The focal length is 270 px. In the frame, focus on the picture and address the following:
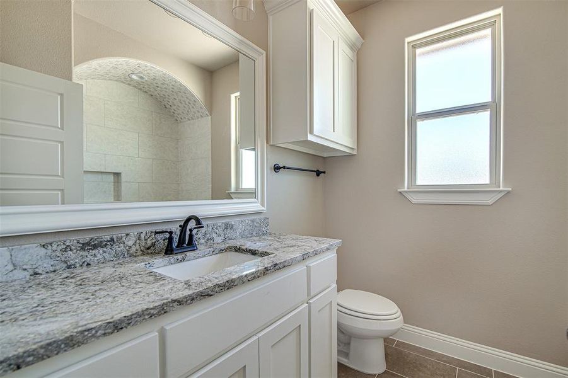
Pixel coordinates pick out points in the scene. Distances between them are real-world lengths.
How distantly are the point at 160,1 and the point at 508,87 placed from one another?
2094 millimetres

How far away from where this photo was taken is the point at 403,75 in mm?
2084

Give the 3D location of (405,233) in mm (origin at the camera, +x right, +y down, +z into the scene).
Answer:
(945, 345, 2068)

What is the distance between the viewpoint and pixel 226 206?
4.90 ft

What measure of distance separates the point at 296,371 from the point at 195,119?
1.29 metres

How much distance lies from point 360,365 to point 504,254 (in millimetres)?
1184

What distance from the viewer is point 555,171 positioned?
5.22ft

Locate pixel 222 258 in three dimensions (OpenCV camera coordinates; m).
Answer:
(-0.30, 0.34, 1.29)

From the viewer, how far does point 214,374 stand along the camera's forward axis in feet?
2.57

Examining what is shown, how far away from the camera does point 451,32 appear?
1.95 meters

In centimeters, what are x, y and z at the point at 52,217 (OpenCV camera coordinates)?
(-78, 10, 90)

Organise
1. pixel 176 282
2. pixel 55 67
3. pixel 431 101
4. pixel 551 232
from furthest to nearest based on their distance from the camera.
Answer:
pixel 431 101
pixel 551 232
pixel 55 67
pixel 176 282

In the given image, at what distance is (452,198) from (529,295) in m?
0.72

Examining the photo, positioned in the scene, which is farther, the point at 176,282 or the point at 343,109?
the point at 343,109

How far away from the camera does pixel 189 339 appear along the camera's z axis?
2.36ft

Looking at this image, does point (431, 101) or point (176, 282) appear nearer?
point (176, 282)

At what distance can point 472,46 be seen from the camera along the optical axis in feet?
6.22

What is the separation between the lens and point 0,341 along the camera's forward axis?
1.55 ft

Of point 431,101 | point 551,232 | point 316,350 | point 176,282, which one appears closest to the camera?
point 176,282

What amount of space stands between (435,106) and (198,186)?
1.82m

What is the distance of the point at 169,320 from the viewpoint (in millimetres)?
683

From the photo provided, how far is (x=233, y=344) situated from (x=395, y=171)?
1756 mm
